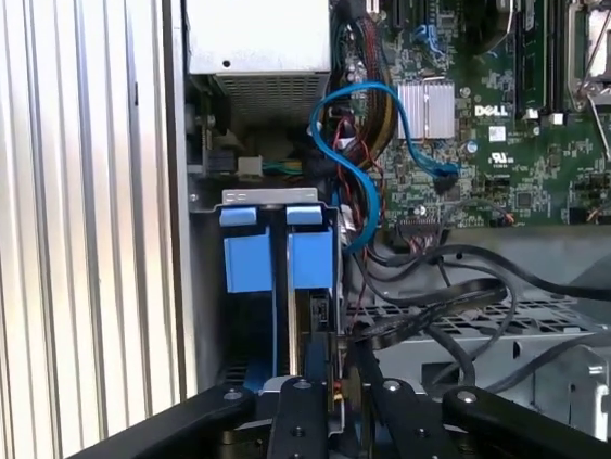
> Can you tell how far the disk @ (310, 259) is from the camera, in inches? Round it. Digits only.
8
> Would you say the point at (100, 314) or the point at (328, 444) is farther from the camera?
point at (100, 314)
> Between the point at (381, 120) and the point at (592, 26), which is nearer the lens?
point at (381, 120)
> How far is the point at (5, 290) from where the picture was taken, in inches? Round it. Digits only.
14
> Find the distance between the point at (119, 429) and the camera. Report lengths in inches. Round it. Digits only.
14
> What is the distance between the camera and the point at (396, 254), in inches? Round it. Digits only.
13
